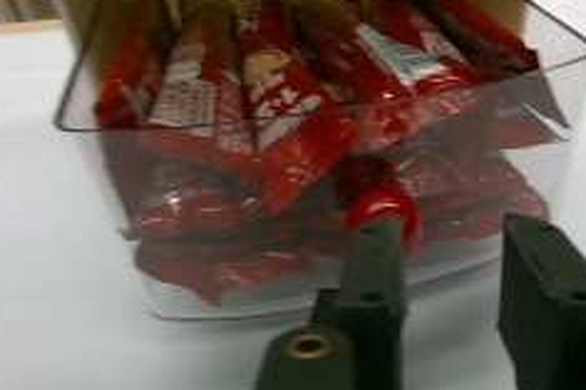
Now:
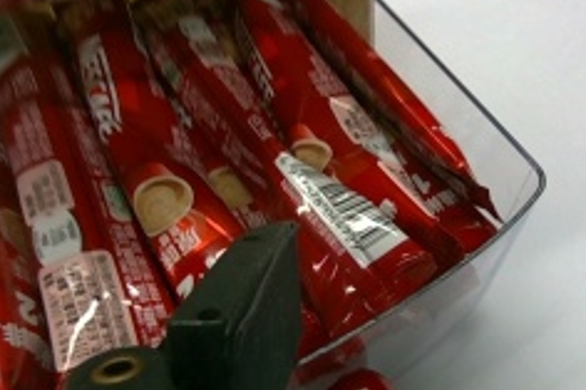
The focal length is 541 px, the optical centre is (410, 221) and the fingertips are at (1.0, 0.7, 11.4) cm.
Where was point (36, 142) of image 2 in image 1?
[194, 37]
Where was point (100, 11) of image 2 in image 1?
out of view
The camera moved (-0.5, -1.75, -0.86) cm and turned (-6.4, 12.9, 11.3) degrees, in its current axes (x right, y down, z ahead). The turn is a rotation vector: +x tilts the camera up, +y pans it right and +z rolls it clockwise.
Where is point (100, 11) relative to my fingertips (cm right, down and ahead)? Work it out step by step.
Match in image 1: out of view, so can't triangulate
Depth by eye: about 15.5 cm
Right of the camera = (x - centre x) * depth / focal length = (100 - 410) * 15.5 / 541 = -8.9 cm
Down from the camera = (y - centre y) * depth / focal length = (11 - 221) * 15.5 / 541 = -6.0 cm
From the fingertips = (right, down, depth) - fingertips = (-8.9, -6.0, 15.5) - (1.0, 0.7, 11.4) = (-9.9, -6.7, 4.1) cm
Would closing now pinch that exact spot? no
